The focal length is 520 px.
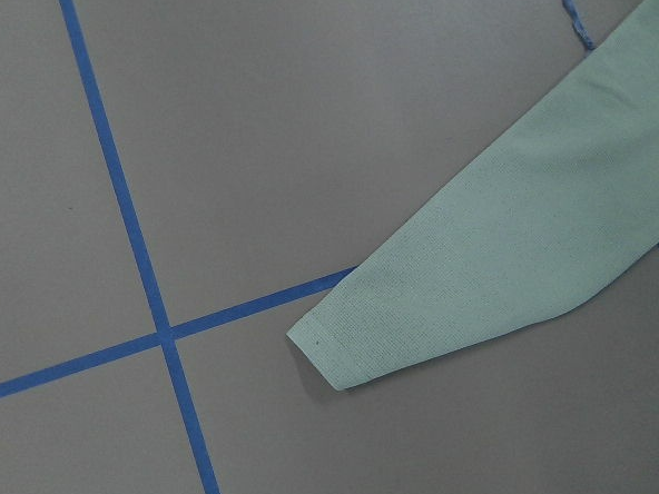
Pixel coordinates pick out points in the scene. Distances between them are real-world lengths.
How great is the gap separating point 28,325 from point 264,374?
0.17 metres

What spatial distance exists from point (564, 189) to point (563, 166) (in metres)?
0.02

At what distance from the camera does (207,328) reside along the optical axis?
15.09 inches

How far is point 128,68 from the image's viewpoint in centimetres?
40.1

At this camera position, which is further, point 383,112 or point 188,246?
point 383,112

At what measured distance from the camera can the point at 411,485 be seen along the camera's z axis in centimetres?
38.4

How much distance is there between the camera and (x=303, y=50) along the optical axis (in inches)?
16.45

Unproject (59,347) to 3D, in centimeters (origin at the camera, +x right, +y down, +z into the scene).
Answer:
(-19.5, 7.3, 37.1)

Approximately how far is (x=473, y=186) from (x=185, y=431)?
28.8 centimetres

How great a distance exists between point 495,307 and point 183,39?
0.32m

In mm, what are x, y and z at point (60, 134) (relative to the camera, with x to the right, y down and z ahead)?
(-204, -86, 389)

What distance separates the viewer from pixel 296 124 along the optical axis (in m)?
0.41

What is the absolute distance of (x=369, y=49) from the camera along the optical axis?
42.4 cm

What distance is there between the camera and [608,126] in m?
0.43

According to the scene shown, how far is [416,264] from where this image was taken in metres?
0.40

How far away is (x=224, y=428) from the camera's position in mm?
376

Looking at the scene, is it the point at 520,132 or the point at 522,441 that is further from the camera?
the point at 520,132

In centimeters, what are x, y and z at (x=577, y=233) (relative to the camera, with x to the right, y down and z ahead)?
(19.9, -1.1, 41.9)

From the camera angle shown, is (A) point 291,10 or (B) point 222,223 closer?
(B) point 222,223

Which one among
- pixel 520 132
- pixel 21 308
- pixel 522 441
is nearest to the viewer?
pixel 21 308

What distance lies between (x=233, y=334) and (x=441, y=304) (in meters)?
0.16

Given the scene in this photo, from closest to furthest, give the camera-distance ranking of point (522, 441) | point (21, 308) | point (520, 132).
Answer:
point (21, 308) < point (522, 441) < point (520, 132)

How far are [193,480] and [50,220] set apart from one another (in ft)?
0.71
